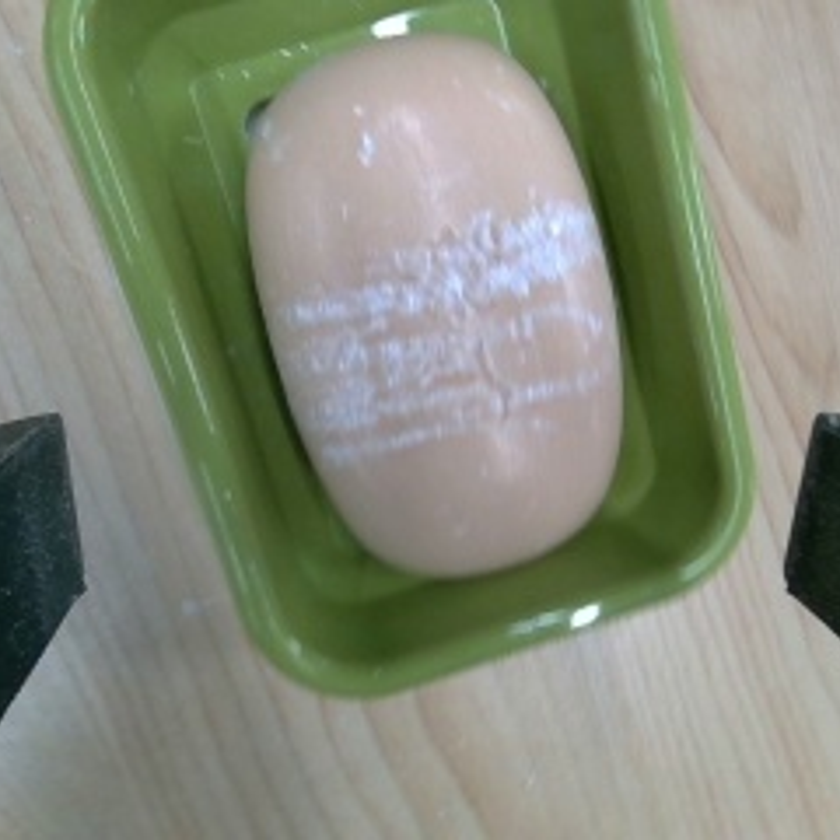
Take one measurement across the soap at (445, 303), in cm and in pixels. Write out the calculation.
True size ≈ 5.6 cm
Edges: (271, 347), (607, 263)
Apparent size = √((607 - 271)² + (347 - 263)²) = 346 px
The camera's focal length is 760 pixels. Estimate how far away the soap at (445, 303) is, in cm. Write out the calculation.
Depth = focal length × true size / apparent size = 760 × 5.6 / 346 = 12.3 cm
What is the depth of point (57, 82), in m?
0.108
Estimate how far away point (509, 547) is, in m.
0.130
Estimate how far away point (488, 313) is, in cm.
11.7
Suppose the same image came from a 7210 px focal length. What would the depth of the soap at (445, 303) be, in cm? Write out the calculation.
Depth = focal length × true size / apparent size = 7210 × 5.6 / 346 = 116.7 cm
